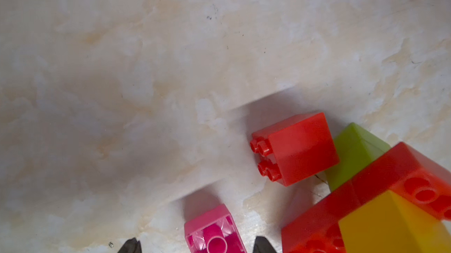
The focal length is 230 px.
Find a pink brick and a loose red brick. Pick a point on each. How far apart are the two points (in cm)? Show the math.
Pink brick: at (215, 248), depth ~ 15.1 cm
Loose red brick: at (295, 146), depth ~ 14.4 cm
Gap across the image ~ 7.9 cm
Depth gap = 15.1 - 14.4 = 0.7 cm
Distance = sqrt(gap across the image**2 + depth gap**2) = sqrt(7.9**2 + 0.7**2) = 7.9 cm
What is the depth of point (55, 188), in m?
0.162
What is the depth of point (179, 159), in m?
0.170
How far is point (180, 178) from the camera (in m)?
0.169
